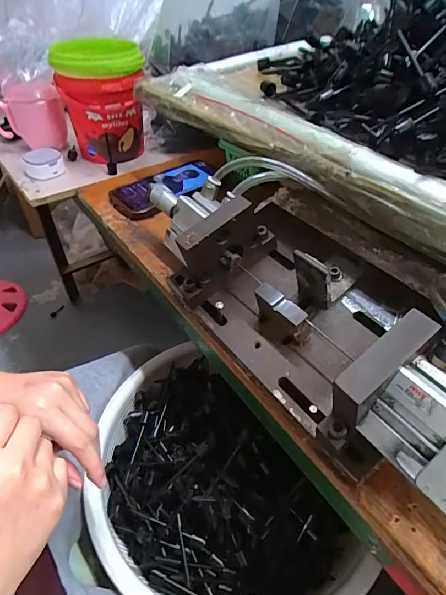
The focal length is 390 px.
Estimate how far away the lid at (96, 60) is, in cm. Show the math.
Endpoints: (47, 58), (144, 58)
Physical size ≈ 14.9 cm
Size in the image = 144 − 47 = 97 px
Distance = focal length × physical size ÷ size in the image = 390 × 14.9 ÷ 97 = 59.9 cm
